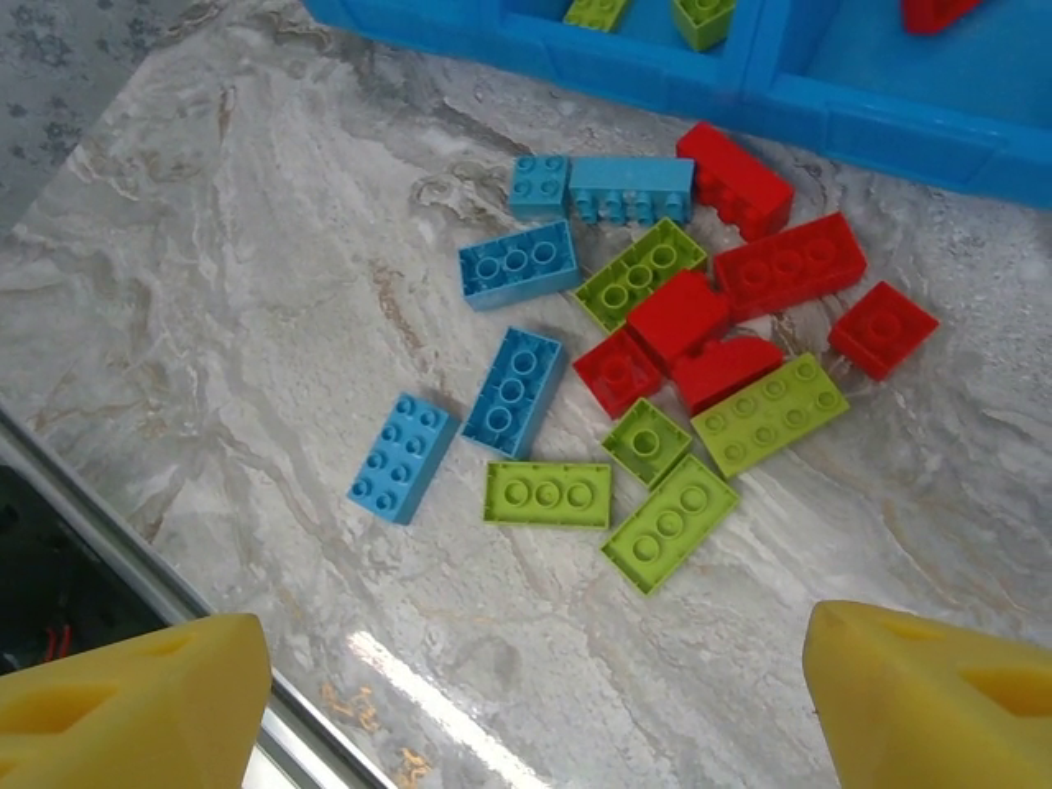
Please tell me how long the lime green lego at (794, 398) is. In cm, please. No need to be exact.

6 cm.

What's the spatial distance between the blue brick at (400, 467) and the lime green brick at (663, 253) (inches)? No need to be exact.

7 in.

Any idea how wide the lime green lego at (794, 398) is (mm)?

31 mm.

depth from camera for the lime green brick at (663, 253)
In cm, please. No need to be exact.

33 cm.

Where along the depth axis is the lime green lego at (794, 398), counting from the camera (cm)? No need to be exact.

29 cm.

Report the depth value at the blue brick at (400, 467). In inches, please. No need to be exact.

13 in.

